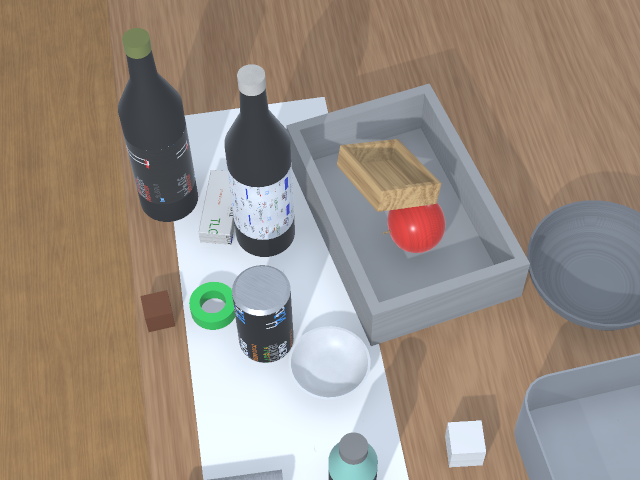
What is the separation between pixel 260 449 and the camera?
1301 millimetres

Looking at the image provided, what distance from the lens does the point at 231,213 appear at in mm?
1453

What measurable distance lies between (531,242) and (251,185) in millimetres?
351

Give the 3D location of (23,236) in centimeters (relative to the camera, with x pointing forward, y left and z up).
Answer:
(249.3, 64.9, 0.8)

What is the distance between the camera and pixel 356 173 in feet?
4.563

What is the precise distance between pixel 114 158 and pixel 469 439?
1.542 m

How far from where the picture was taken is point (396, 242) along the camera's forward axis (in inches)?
55.60

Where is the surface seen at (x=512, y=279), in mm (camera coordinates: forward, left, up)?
(1363, -230, -47)

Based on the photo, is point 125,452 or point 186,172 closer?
point 186,172

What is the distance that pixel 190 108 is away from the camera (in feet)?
5.190

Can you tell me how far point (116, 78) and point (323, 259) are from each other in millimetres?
424

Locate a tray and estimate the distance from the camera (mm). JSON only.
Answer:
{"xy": [388, 175], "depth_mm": 1427}

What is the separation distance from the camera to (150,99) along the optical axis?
1299 mm

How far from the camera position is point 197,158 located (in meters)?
1.532

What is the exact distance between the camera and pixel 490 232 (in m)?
1.407

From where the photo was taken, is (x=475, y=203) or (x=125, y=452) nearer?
(x=475, y=203)

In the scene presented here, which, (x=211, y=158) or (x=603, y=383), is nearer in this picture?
(x=603, y=383)

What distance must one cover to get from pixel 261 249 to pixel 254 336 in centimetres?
15.9
